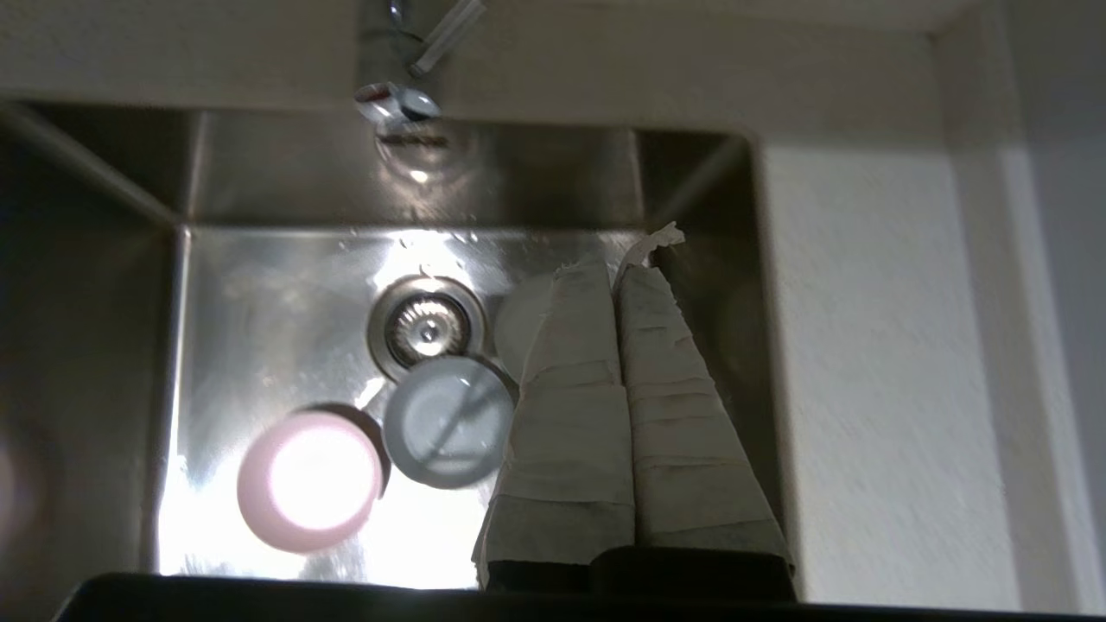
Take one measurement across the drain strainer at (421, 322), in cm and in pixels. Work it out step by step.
Physical size: about 11.5 cm
Endpoints: (368, 340), (478, 304)
Apparent size = sqrt((478 - 368)^2 + (340 - 304)^2) = 116 px
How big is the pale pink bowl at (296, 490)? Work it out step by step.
Physical size: about 12.4 cm
Endpoints: (246, 522), (371, 443)
Apparent size = sqrt((371 - 246)^2 + (522 - 443)^2) = 148 px
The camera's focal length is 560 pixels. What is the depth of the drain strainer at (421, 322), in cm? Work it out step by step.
Depth = focal length * physical size / apparent size = 560 * 11.5 / 116 = 55.5 cm
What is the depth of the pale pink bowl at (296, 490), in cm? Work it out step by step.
Depth = focal length * physical size / apparent size = 560 * 12.4 / 148 = 46.9 cm
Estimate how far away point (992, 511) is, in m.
0.382
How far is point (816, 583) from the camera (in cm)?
35.9
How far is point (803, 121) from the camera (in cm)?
41.3
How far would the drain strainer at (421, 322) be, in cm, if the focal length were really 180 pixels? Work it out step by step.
Depth = focal length * physical size / apparent size = 180 * 11.5 / 116 = 17.8 cm
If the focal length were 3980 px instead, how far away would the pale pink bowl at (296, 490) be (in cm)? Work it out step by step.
Depth = focal length * physical size / apparent size = 3980 * 12.4 / 148 = 333.5 cm
